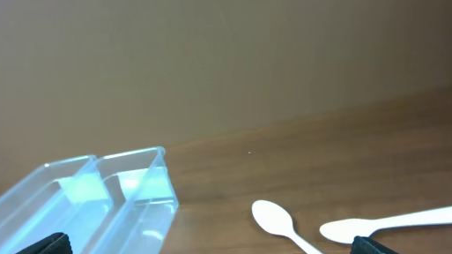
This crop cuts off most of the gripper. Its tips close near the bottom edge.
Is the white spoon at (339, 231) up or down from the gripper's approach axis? Down
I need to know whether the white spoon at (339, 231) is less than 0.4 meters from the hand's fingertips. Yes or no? Yes
